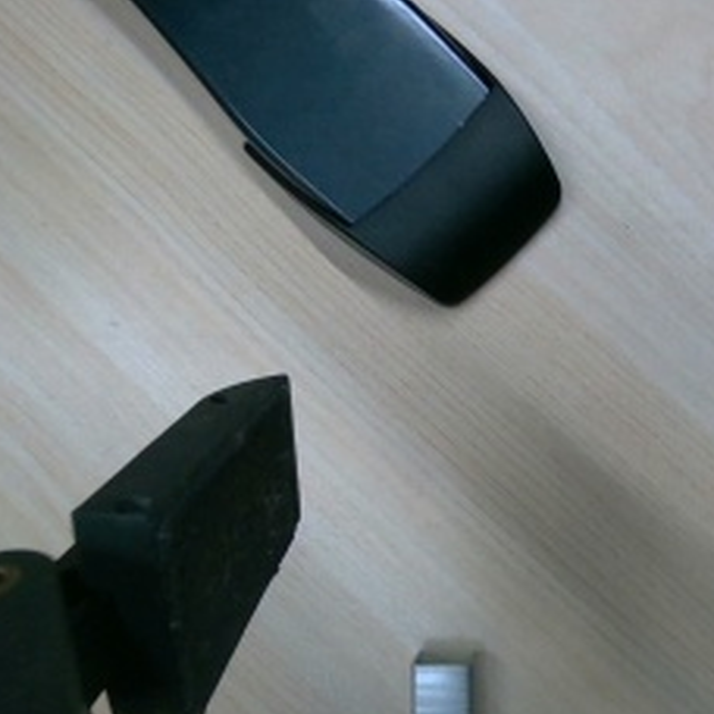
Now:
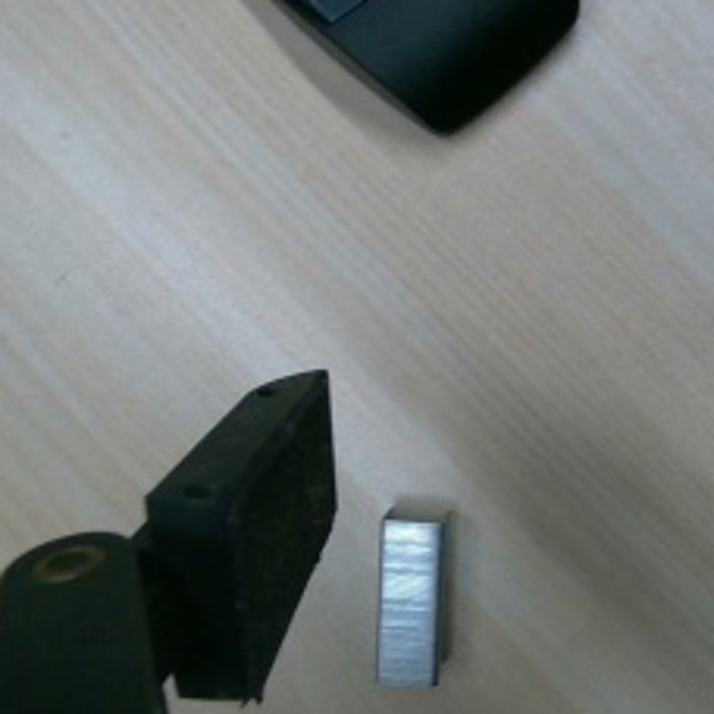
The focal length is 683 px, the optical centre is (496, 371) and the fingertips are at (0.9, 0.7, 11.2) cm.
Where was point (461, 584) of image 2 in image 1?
out of view
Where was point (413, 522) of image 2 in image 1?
[442, 665]
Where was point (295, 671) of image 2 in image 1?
out of view
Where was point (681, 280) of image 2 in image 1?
[674, 418]
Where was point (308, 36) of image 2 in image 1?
[330, 231]
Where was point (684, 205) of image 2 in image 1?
[670, 350]
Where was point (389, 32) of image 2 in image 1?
[400, 227]
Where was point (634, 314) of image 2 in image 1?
[634, 452]
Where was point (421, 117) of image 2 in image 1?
[429, 294]
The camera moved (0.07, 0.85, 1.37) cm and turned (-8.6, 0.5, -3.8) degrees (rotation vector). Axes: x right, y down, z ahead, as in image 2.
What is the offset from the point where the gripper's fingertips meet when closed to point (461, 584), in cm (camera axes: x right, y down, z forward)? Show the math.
Match in image 1: out of view, so can't triangulate
Depth ≈ 14.5 cm
Right of the camera = (x - centre x) × depth / focal length = (461 - 496) × 14.5 / 683 = -0.7 cm
Down from the camera = (y - centre y) × depth / focal length = (584 - 371) × 14.5 / 683 = 4.5 cm
From the fingertips = (right, down, depth) - fingertips = (-0.7, 4.5, 14.5) - (0.9, 0.7, 11.2) = (-1.6, 3.8, 3.3) cm
Between the fingers? no
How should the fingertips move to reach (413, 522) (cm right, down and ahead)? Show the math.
Match in image 1: (442, 665)
Lens distortion: small
Without the rotation = (442, 665) rotated by (8.6, -0.5, 3.8) degrees = (424, 546)
Shift in y = 546 - 522 = 24 px
Pixels from centre = 546 - 371 = 175 px
Depth = (focal length × move down - pixels from centre × move ahead) / shift = (683 × 0.85 - 175 × 1.37) / 24 = (580.55 - 239.75) / 24 = 340.8 / 24 = 14.2 cm
Right of the camera = (x - centre x) × depth / focal length = (413 - 496) × 14.2 / 683 = -1.7 cm
Down from the camera = (y - centre y) × depth / focal length = (522 - 371) × 14.2 / 683 = 3.1 cm
From the fingertips = (right, down, depth) - fingertips = (-1.7, 3.1, 14.2) - (0.9, 0.7, 11.2) = (-2.6, 2.4, 3.0) cm
Between the fingers? no
